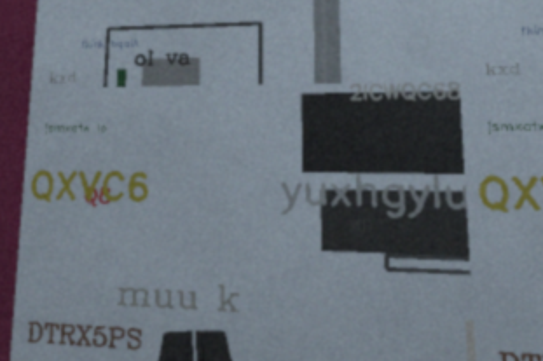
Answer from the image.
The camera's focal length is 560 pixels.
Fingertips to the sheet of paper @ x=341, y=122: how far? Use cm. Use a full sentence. The gap between the jaw tips and the sheet of paper is about 7.3 centimetres.
